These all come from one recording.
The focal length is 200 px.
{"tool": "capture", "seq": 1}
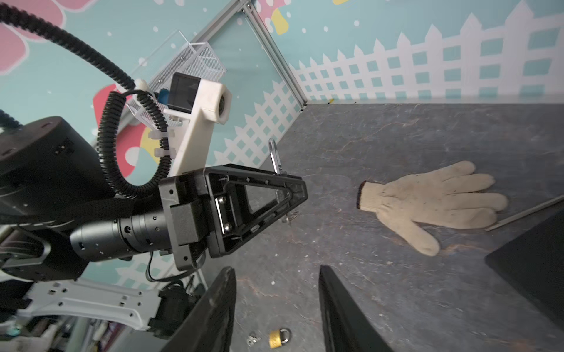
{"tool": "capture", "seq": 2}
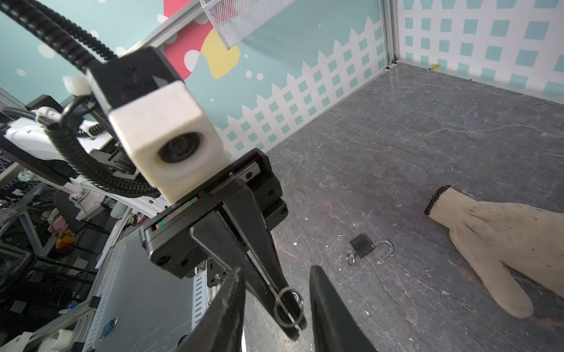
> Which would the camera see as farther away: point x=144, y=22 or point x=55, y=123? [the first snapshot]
point x=144, y=22
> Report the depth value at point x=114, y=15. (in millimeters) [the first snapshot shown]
514 mm
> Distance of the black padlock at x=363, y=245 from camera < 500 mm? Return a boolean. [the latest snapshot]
true
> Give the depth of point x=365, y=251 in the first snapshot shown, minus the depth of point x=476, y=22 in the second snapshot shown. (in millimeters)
-64 mm
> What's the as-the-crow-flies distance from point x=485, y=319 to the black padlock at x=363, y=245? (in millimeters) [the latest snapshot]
161 mm
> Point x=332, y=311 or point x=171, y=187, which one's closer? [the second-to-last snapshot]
point x=332, y=311
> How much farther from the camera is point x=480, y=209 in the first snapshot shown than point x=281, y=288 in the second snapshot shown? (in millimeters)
194 mm
